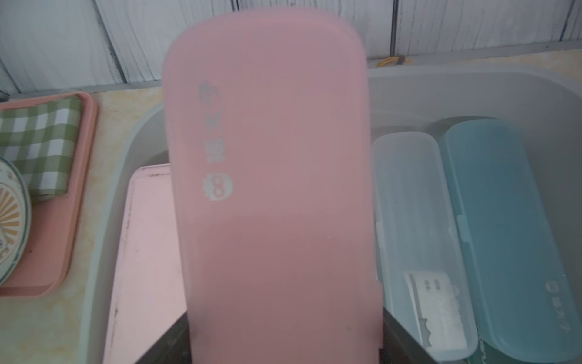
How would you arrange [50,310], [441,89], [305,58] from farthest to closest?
[50,310], [441,89], [305,58]

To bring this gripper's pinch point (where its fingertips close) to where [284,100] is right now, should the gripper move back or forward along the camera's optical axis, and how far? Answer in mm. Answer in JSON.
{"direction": "back", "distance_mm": 27}

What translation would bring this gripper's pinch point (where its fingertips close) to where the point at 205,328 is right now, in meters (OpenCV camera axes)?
(-0.030, -0.005, -0.023)

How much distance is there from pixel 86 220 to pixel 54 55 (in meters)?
0.278

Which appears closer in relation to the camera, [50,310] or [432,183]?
[432,183]

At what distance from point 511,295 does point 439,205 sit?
0.093m

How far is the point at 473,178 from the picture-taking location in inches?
8.46

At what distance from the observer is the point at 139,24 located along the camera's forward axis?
29.7cm

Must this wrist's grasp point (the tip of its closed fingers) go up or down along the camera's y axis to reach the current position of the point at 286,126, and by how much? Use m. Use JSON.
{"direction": "up", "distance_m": 0.070}

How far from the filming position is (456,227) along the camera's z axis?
0.696 ft

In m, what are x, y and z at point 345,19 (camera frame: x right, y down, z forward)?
(0.077, -0.210, 0.271)

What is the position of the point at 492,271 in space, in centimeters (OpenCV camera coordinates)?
(19.6, 7.3, 19.4)

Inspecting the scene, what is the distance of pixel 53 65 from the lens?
1.191 ft

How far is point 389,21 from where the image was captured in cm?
27.2

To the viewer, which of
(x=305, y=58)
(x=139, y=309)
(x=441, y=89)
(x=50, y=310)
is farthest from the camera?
(x=50, y=310)

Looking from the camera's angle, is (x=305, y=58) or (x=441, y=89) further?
(x=441, y=89)

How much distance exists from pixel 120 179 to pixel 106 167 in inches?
6.30

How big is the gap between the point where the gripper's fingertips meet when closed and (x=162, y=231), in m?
0.157

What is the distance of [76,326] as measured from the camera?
0.914 feet

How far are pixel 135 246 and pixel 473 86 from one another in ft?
1.210

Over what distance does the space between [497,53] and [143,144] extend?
0.490 m

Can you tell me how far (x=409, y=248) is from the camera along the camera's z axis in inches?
8.28

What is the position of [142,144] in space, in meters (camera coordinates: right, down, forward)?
(-0.159, -0.046, 0.223)

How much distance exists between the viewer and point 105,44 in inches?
12.82

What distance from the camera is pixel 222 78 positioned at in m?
0.069

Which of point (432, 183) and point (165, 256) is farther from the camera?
point (432, 183)

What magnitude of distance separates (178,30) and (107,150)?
8.17 inches
